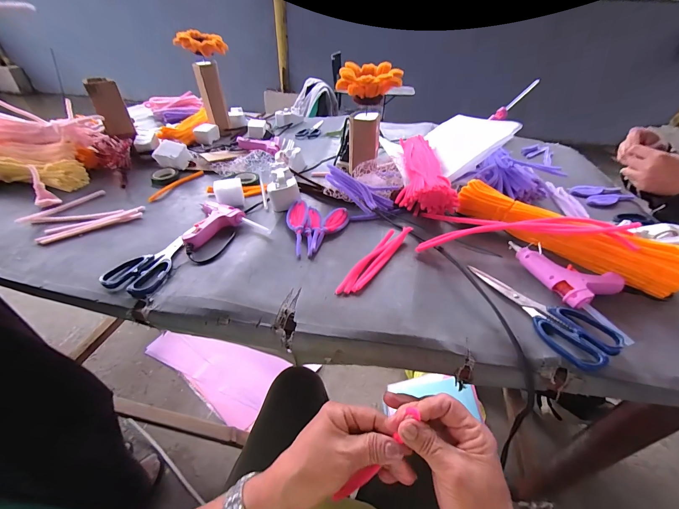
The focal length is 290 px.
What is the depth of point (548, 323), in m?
0.35
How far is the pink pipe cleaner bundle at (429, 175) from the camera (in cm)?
60.1
